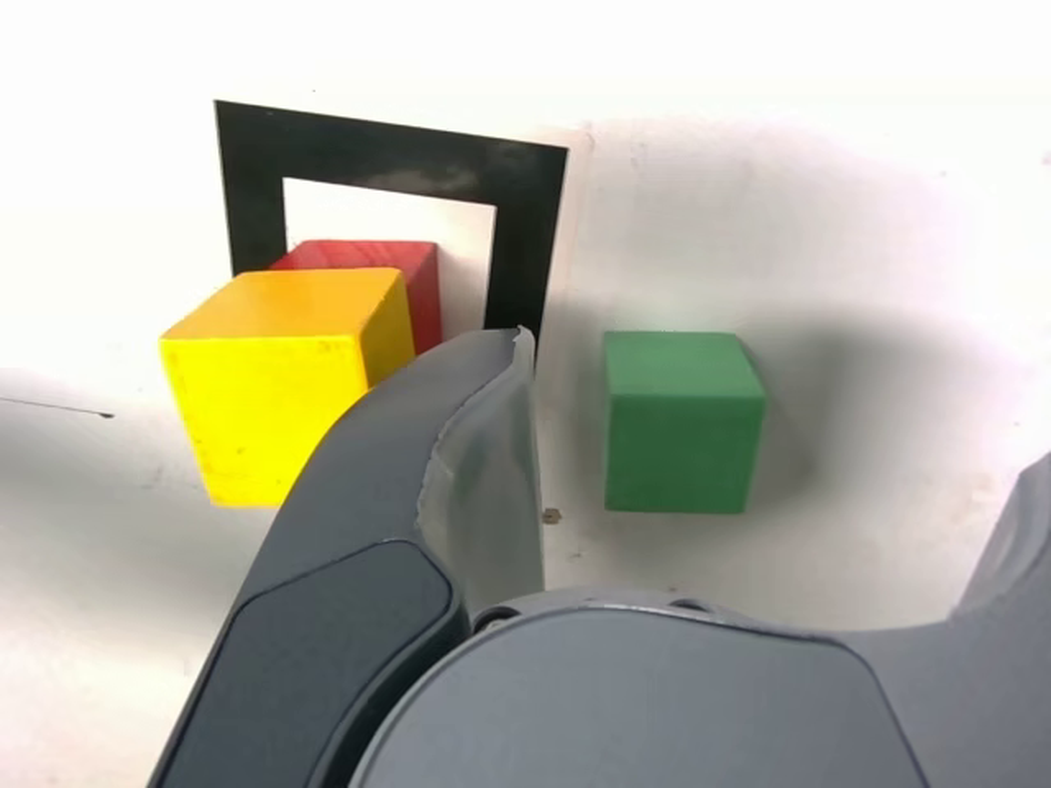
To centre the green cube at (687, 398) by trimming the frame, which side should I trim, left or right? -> left
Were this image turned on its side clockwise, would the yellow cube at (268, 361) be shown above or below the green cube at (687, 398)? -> above
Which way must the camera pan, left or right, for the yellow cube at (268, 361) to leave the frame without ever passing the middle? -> right
